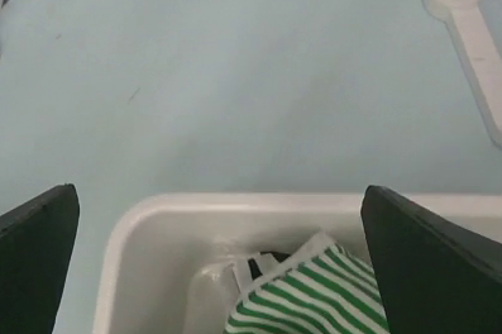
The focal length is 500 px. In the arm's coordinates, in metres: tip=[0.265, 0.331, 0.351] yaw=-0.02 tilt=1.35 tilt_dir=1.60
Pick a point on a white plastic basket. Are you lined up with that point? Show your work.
White plastic basket: at (162, 246)
Where the gripper would land if lowered straight down: (278, 287)
Offset right in the picture ≈ -0.086 m
Offset up in the picture ≈ 0.038 m
Picture right, in the arm's axes = (cos(yaw), sin(yaw)) = (cos(-0.02), sin(-0.02)) = (1.000, -0.020)
Picture up, in the arm's axes = (-sin(yaw), cos(yaw)) = (0.020, 1.000)
Move = offset right × picture right + offset up × picture up = -0.086 × (1.000, -0.020) + 0.038 × (0.020, 1.000) = (-0.085, 0.040) m
Target = tip + move = (0.265, 0.331) + (-0.085, 0.040) = (0.180, 0.371) m
Length of the move = √((-0.085)² + 0.040²) = 0.094 m
Lined up (within 0.02 m)? 0.094 ≥ 0.02, so no
